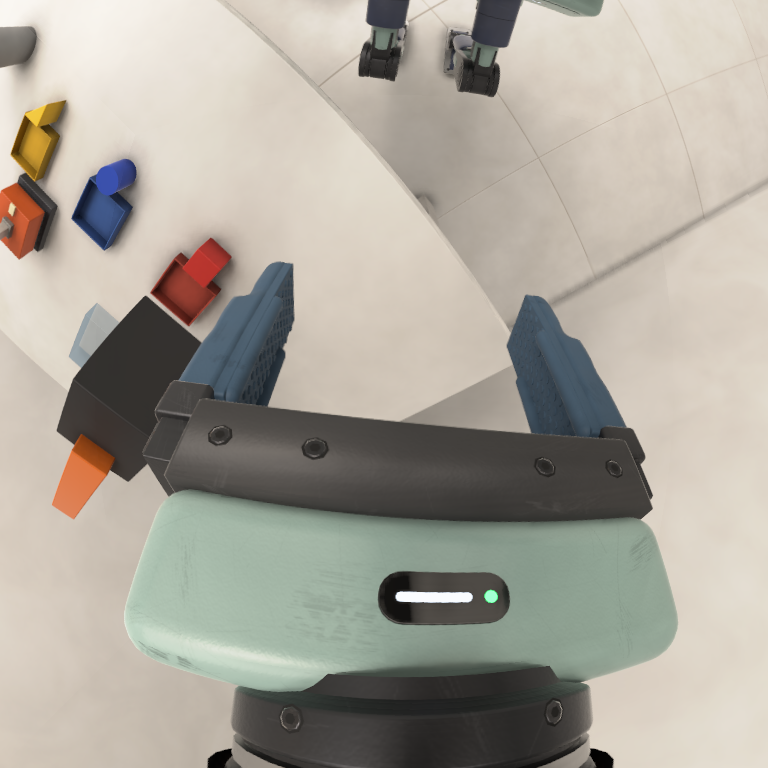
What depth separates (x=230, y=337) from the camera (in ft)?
0.319

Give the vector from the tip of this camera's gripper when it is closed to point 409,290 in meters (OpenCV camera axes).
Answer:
(0.027, -0.102, 0.371)

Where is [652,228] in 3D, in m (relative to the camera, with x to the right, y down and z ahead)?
(1.050, -0.608, 1.083)

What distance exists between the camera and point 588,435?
8.9 centimetres

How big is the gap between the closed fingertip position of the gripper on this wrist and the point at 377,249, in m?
0.362

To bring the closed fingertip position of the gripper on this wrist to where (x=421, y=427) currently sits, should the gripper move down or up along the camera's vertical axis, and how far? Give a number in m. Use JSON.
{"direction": "down", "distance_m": 0.041}

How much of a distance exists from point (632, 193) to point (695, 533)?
1.141 metres

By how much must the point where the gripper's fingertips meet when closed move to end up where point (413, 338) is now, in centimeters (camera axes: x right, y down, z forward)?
(3.7, -3.9, 42.9)

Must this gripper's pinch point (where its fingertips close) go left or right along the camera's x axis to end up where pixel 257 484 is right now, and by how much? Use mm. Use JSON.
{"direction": "left", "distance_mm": 30}

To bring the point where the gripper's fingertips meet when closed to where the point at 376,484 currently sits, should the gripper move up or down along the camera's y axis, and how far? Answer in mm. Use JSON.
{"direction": "down", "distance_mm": 49}

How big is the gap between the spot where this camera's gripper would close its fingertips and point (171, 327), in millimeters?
289

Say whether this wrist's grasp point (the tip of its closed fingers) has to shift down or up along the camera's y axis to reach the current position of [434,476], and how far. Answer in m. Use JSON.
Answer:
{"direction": "down", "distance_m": 0.049}

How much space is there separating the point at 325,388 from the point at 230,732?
1.299m

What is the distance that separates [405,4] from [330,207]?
0.434 m

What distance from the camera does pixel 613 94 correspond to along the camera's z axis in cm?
77.7

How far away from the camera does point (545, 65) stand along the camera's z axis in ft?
2.492

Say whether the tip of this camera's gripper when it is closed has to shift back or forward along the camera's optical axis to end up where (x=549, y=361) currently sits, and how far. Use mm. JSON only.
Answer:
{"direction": "back", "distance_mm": 37}

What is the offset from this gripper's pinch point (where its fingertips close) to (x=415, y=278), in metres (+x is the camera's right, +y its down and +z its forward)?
(0.035, -0.117, 0.357)

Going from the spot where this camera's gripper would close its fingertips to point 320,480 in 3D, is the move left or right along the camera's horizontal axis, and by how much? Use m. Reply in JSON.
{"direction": "left", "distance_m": 0.020}

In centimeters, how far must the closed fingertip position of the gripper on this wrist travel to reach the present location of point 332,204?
35.7
